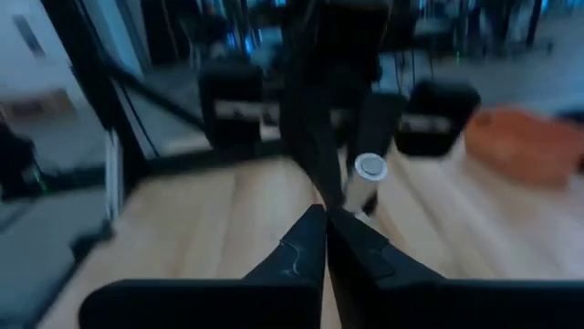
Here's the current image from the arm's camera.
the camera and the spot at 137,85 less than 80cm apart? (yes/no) Yes.
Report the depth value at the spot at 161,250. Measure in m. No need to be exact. Roughly 0.40m.
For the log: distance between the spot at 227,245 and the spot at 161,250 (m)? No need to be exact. Roughly 0.09m.
